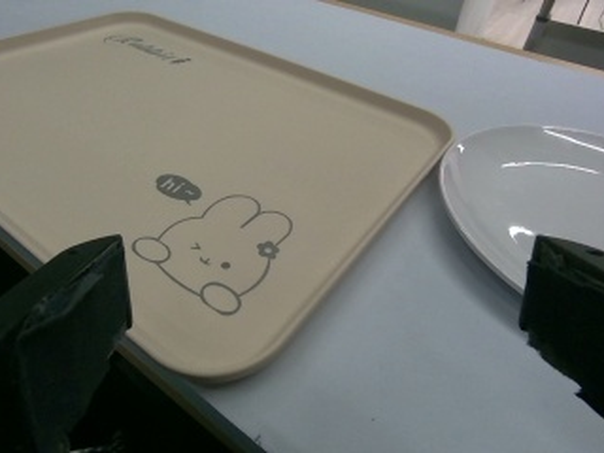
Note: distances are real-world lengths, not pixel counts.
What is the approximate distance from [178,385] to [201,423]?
0.054 ft

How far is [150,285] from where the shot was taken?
189mm

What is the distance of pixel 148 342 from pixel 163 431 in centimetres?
3.4

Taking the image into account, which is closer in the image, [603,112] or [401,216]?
[401,216]

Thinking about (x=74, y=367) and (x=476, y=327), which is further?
(x=476, y=327)

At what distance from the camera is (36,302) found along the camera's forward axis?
0.202ft

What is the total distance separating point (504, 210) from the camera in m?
0.253

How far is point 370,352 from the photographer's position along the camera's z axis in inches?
7.03

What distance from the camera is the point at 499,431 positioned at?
16.0 cm

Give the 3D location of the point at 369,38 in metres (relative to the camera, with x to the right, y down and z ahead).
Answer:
(0.076, -0.214, 0.468)

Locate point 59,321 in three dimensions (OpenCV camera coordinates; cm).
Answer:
(-3.9, 1.5, 6.4)

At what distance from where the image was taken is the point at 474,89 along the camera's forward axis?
393 millimetres

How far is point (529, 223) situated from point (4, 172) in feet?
1.033

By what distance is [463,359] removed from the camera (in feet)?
0.592

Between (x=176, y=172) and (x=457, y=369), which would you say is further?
(x=176, y=172)

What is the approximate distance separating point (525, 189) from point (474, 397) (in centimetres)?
15.7

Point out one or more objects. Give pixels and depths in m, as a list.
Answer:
- tray (80,123): 0.284 m

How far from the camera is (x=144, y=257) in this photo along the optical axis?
20.1 cm
